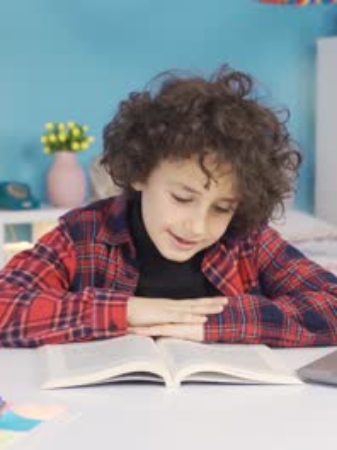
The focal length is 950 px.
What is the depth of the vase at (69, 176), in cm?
338.5
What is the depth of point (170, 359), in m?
1.148
